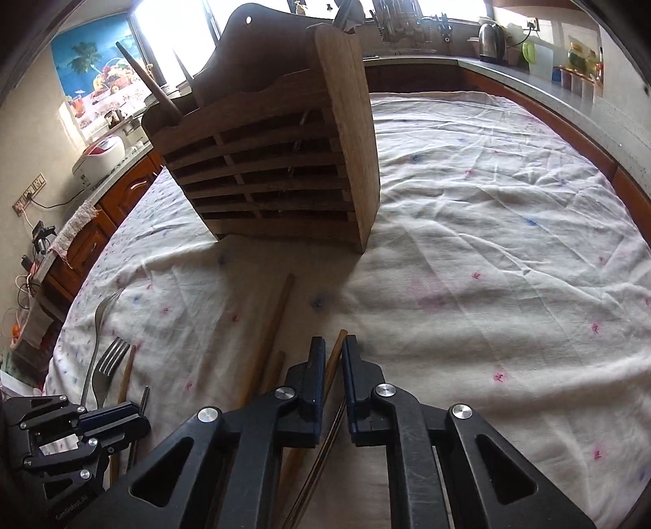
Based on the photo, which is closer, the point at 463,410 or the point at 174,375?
the point at 463,410

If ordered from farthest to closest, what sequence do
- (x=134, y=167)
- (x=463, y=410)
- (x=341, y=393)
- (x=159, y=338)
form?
1. (x=134, y=167)
2. (x=159, y=338)
3. (x=341, y=393)
4. (x=463, y=410)

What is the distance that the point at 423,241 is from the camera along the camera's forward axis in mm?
157

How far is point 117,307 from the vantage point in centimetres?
19.7

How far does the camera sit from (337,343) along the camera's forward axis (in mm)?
127

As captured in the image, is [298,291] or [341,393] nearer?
[341,393]

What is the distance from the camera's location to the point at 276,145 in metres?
0.12

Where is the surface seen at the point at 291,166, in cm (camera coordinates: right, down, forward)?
(-2.1, -6.1, 12.5)

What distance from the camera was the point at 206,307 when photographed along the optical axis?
165 millimetres

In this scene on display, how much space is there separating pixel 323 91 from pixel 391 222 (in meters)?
0.11

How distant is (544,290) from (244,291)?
0.648 feet

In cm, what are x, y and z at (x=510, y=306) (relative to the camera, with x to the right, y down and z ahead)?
(10.1, 1.5, 11.4)

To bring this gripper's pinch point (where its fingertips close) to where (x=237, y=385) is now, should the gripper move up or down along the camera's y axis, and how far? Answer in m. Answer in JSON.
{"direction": "down", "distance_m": 0.023}

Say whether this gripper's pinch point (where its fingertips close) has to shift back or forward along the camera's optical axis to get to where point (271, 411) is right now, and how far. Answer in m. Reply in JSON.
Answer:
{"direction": "back", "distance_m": 0.060}

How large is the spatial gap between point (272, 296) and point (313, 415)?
0.321 ft

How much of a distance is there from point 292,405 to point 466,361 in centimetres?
8.5

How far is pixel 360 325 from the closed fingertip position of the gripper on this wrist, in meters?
0.02

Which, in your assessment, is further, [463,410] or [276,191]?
[276,191]

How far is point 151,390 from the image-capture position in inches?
5.20

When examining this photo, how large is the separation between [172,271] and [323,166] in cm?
17.4

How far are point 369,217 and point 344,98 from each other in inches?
3.31

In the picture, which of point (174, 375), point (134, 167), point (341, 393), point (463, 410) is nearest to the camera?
point (463, 410)

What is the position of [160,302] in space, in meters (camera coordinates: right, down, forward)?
(-0.150, 0.020, 0.183)

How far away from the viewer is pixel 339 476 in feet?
0.29

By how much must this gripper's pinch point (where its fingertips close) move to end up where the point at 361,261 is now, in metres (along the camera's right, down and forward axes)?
(0.018, -0.048, 0.030)

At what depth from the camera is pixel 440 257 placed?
0.15 metres

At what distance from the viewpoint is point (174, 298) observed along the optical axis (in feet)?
0.59
